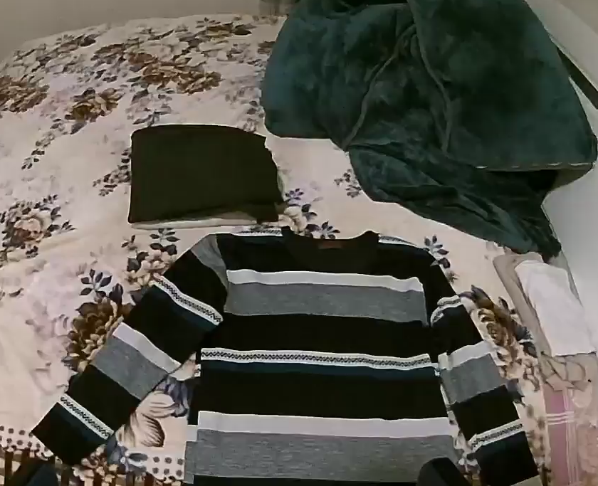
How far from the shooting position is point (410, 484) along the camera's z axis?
0.600 m

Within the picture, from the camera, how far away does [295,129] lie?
108.1cm

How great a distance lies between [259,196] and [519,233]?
0.613 metres

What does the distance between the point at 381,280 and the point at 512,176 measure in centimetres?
48.2

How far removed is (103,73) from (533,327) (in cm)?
140.9

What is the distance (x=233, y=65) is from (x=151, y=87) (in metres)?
0.257

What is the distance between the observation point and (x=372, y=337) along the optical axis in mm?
760

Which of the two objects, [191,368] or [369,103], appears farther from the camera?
[369,103]

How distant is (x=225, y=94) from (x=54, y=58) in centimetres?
77.3

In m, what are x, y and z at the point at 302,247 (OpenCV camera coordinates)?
(0.007, 0.010, 0.879)

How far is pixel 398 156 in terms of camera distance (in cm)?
102.9

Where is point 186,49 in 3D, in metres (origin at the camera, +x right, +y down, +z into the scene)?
(-0.350, -0.674, 1.356)

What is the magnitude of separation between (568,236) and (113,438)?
1.107 metres

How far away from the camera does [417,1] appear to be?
1.082 m

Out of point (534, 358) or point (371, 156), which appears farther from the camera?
point (371, 156)

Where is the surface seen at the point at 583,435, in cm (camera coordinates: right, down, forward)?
(58.9, 33.5, 68.2)

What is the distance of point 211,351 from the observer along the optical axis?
0.710 meters

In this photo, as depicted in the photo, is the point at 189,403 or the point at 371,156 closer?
the point at 189,403

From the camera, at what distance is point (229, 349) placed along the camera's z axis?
717 mm

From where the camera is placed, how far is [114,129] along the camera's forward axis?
108.6 centimetres

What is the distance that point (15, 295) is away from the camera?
738 millimetres
